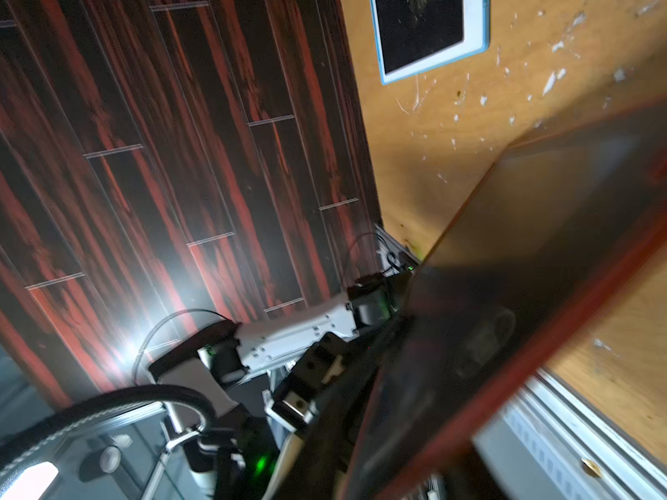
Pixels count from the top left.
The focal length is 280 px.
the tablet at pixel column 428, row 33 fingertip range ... 34 centimetres
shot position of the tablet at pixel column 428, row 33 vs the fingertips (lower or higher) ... higher
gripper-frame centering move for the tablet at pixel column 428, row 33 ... right by 5 centimetres, then up by 15 centimetres
